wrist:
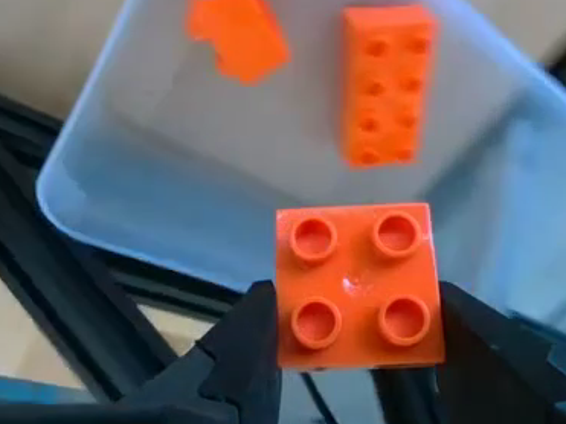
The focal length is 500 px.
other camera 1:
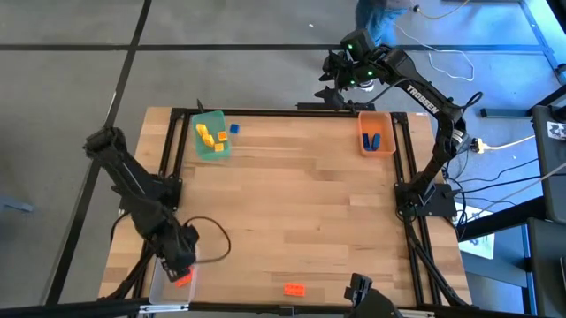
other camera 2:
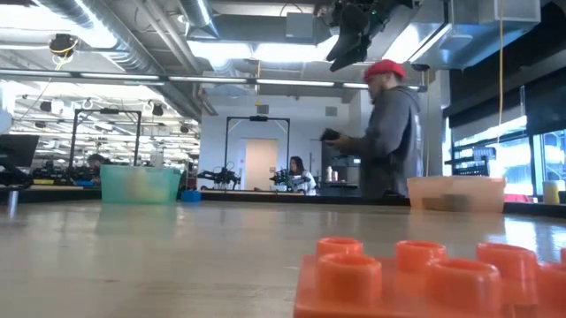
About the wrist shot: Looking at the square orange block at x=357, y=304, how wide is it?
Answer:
3.1 cm
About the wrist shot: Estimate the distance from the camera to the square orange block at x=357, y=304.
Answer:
9.5 cm
